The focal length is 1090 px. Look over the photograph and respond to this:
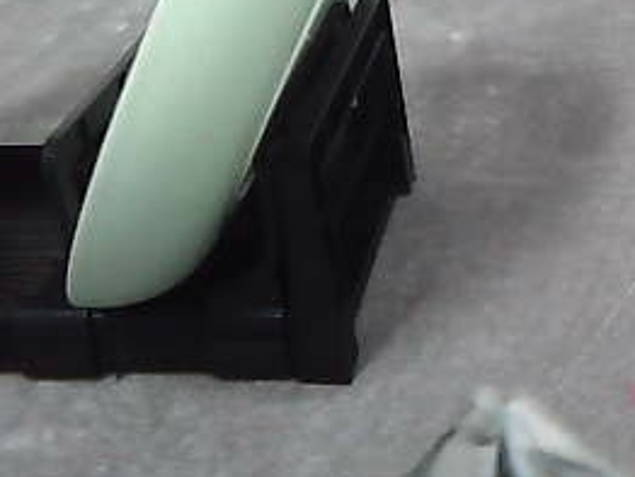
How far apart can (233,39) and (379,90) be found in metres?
0.126

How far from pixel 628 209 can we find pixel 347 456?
0.465 feet

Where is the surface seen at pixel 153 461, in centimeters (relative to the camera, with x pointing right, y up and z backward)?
(-4.4, -6.1, -31.5)

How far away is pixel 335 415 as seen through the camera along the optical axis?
1.039ft

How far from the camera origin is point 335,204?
0.319 metres

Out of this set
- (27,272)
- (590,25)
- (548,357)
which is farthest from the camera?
(590,25)

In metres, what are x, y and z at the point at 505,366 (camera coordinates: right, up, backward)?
(0.055, -0.038, -0.320)

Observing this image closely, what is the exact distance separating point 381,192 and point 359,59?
0.207ft

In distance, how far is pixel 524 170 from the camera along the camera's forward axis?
40.8 centimetres

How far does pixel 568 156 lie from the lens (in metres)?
0.411

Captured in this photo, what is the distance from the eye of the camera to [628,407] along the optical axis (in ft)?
0.971

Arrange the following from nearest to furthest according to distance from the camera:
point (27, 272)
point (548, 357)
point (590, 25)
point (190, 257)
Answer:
point (190, 257)
point (548, 357)
point (27, 272)
point (590, 25)

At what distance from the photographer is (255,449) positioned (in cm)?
31.1

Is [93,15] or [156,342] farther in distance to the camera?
[93,15]

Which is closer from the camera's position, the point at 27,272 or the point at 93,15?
the point at 27,272

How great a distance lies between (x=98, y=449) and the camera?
1.064 ft

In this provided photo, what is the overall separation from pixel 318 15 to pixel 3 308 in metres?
0.142

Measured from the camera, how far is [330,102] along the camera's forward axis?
12.05 inches

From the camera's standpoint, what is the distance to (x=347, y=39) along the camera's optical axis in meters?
0.336

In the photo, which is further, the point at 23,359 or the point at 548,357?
the point at 23,359

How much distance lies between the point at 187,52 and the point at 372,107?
128 mm

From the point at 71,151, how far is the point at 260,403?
9.0cm

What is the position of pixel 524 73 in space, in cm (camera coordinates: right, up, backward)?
(9.0, 7.3, -47.3)
